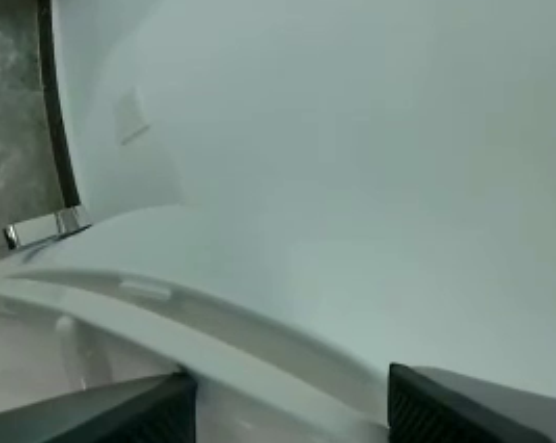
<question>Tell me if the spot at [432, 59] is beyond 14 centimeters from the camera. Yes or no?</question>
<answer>yes</answer>
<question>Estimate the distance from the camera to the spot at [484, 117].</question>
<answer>30.8 centimeters</answer>
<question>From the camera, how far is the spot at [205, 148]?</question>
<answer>49.9 centimeters</answer>
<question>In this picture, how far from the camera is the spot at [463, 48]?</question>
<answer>30.2 centimeters</answer>
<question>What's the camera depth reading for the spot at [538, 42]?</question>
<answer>25.9 centimeters</answer>
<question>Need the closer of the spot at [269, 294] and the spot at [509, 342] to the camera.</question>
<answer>the spot at [509, 342]</answer>
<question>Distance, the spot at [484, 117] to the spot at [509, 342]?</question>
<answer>28.2 centimeters</answer>
